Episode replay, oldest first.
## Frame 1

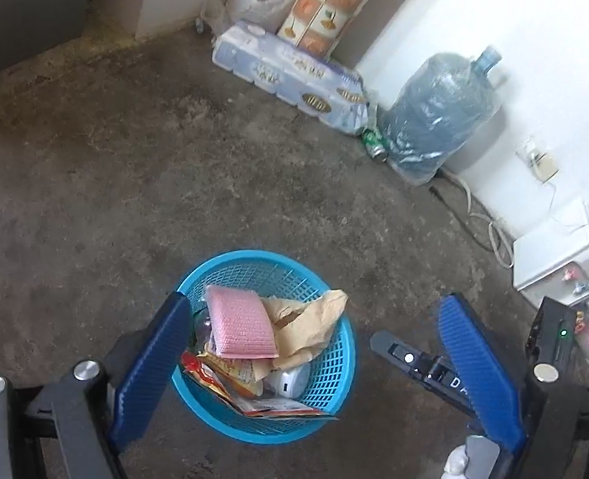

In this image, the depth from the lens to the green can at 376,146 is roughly 1043 mm.
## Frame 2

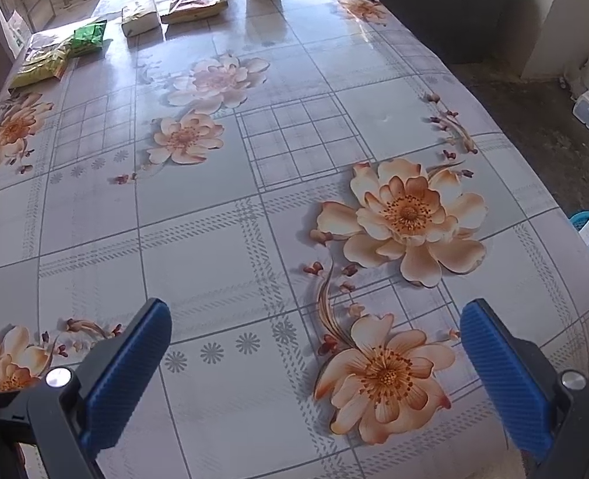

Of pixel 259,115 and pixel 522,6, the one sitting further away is pixel 522,6.
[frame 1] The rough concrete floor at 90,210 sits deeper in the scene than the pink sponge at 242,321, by 186 mm.
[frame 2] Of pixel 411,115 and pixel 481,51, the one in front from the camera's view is pixel 411,115.
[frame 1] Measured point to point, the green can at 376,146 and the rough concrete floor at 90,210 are 808 mm apart.
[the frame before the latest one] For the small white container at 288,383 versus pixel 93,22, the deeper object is pixel 93,22.
